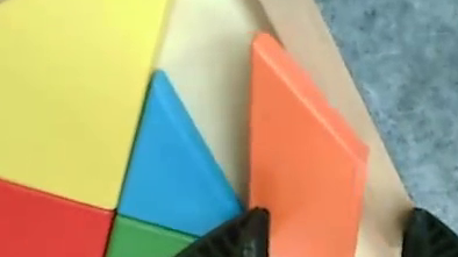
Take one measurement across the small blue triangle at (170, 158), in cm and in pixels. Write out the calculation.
Real span ≈ 2.1 cm
Opposite edges: (122, 188), (203, 139)
Span in pixels = √((203 − 122)² + (188 − 139)²) = 95 px
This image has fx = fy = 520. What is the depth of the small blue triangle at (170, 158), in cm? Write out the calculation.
Depth = focal length × real span / span in pixels = 520 × 2.1 / 95 = 11.5 cm
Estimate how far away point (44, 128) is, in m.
0.11
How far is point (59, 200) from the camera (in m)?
0.12
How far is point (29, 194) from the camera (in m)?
0.12
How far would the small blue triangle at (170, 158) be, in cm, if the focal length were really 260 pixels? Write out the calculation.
Depth = focal length × real span / span in pixels = 260 × 2.1 / 95 = 5.7 cm
